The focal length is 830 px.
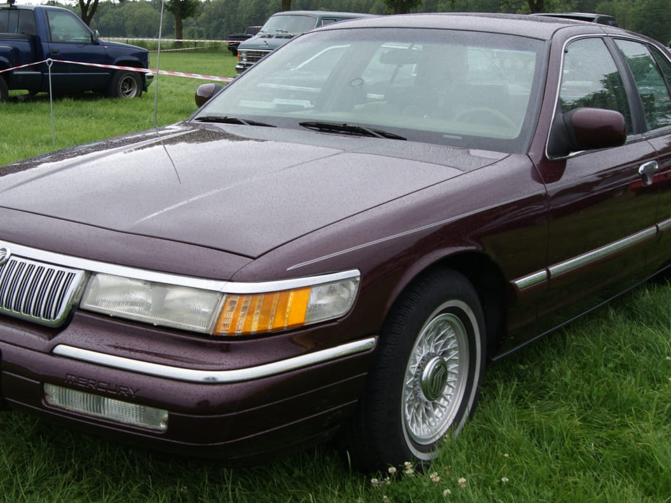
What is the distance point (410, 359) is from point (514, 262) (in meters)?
0.61

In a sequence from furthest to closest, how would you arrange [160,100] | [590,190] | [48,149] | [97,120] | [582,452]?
[160,100], [97,120], [48,149], [590,190], [582,452]

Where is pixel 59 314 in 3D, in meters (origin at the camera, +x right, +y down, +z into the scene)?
(-0.73, 0.17, 2.15)

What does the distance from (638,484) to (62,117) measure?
33.2ft

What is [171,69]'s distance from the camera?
78.6ft

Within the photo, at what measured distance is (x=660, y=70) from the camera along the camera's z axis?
4411mm

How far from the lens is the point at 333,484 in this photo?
251 centimetres

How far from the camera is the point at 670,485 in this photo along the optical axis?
2.57 metres

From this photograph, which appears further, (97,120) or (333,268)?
(97,120)

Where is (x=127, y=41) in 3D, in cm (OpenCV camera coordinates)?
(-1073, -1082, 4234)

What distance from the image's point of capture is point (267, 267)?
2.09 meters

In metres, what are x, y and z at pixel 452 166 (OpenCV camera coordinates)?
(0.40, -0.29, 2.83)

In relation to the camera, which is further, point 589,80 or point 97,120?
point 97,120

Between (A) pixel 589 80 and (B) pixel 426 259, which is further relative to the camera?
(A) pixel 589 80

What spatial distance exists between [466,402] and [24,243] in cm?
156

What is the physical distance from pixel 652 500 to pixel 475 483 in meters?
0.53

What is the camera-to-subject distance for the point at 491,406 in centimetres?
306

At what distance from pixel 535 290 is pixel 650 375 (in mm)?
796

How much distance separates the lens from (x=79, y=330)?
213cm

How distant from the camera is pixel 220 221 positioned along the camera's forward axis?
2.27 m

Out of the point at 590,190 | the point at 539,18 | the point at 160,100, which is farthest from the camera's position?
the point at 160,100

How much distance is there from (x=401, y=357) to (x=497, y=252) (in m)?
0.62

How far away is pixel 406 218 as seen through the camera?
2.44 m
